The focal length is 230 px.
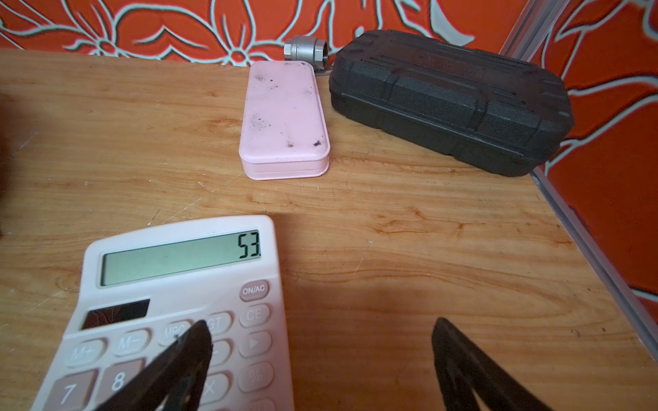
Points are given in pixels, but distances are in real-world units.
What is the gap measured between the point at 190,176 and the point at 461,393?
253 millimetres

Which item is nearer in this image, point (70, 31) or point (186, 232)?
point (186, 232)

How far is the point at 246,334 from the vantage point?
0.420 feet

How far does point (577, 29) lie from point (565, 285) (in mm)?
322

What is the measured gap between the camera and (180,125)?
11.22 inches

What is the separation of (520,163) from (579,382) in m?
0.168

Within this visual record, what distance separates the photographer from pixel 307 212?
0.214 meters

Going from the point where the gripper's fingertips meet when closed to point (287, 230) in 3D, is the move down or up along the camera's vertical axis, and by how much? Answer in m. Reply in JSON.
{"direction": "up", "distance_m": 0.023}

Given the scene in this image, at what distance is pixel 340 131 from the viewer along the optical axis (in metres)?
0.290

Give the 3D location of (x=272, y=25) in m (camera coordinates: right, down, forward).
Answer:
(-0.079, -0.263, 0.377)

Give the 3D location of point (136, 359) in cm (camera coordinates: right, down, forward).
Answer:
(-9.6, 7.9, 12.0)

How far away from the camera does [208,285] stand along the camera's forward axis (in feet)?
0.477

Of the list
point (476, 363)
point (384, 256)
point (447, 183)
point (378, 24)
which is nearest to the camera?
point (476, 363)

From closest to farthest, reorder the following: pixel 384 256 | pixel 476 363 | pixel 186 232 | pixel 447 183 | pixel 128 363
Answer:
pixel 476 363, pixel 128 363, pixel 186 232, pixel 384 256, pixel 447 183

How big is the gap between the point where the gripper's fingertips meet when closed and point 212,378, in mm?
66

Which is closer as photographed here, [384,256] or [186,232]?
[186,232]

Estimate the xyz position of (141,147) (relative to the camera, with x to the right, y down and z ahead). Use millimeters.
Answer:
(-201, -52, 257)

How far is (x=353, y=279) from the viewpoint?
17.8cm

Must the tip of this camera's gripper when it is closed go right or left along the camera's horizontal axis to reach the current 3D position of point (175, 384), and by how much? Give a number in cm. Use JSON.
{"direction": "left", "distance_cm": 4.4}

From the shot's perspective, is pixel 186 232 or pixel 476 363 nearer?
pixel 476 363

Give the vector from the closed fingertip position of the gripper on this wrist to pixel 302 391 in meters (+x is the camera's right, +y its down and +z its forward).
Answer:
(-0.010, 0.056, 0.040)

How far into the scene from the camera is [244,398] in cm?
11.0

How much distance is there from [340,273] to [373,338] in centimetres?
4.6

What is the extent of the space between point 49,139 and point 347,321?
0.367m

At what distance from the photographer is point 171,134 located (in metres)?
0.272

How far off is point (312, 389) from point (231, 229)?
4.16 inches

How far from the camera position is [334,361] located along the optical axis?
0.144 metres
